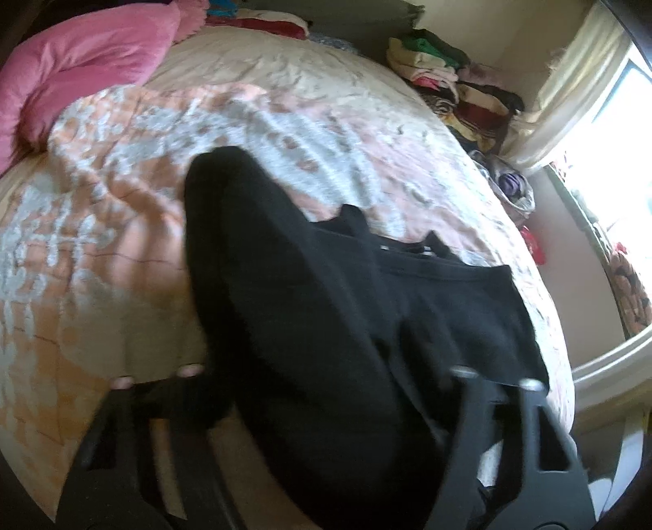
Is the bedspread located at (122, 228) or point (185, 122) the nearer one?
the bedspread located at (122, 228)
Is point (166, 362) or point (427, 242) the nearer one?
point (166, 362)
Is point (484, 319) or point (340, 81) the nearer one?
point (484, 319)
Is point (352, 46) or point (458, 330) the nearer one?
point (458, 330)
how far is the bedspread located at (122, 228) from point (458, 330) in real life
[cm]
32.7 cm
